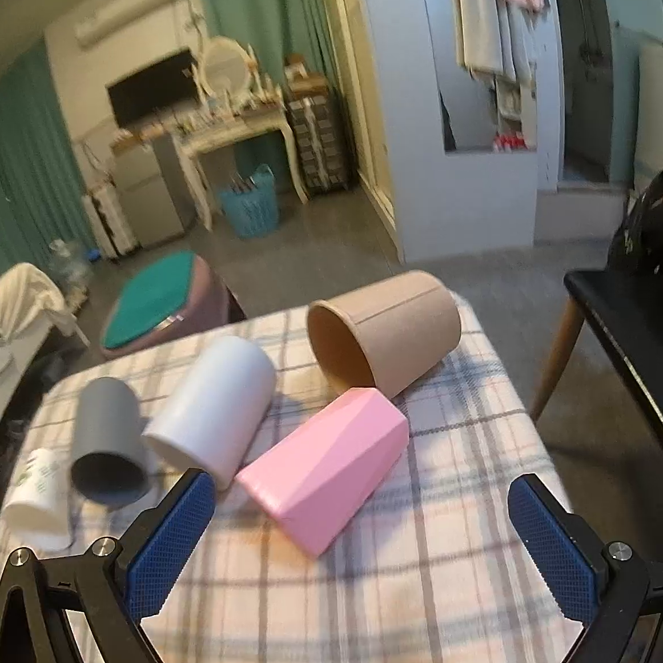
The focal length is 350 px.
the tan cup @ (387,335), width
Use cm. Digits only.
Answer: 7.8
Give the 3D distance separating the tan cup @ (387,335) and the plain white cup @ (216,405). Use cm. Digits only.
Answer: 12.1
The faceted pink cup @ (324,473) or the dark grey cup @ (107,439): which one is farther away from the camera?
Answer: dark grey cup
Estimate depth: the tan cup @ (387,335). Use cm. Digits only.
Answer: 22.1
